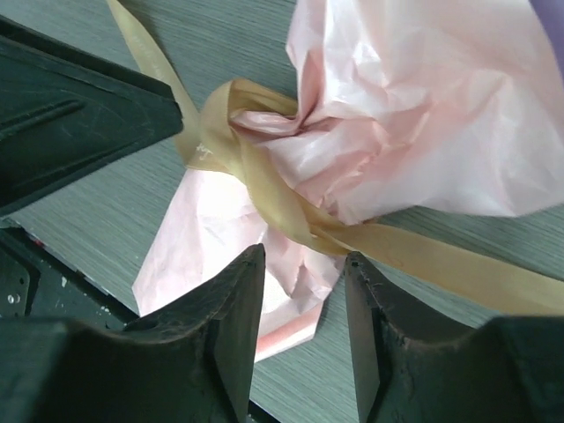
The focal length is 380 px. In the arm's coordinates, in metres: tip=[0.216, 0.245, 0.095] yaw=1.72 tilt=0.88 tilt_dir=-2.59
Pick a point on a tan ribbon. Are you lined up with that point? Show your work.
Tan ribbon: at (512, 290)
Spot straight below the gripper: (322, 247)
Gap right in the picture ≈ 0.079 m
Gap up in the picture ≈ -0.027 m
Picture right, in the arm's axes = (cos(yaw), sin(yaw)) = (cos(1.72), sin(1.72)) = (-0.149, 0.989)
Picture up, in the arm's axes = (-sin(yaw), cos(yaw)) = (-0.989, -0.149)
Move = gap right · picture right + gap up · picture up = 0.079 · (-0.149, 0.989) + (-0.027) · (-0.989, -0.149) = (0.015, 0.082) m
Target = tip + move = (0.216, 0.245) + (0.015, 0.082) = (0.231, 0.327) m
Distance to move = √(0.015² + 0.082²) = 0.083 m
Lined up (within 0.02 m)? 0.083 ≥ 0.02, so no
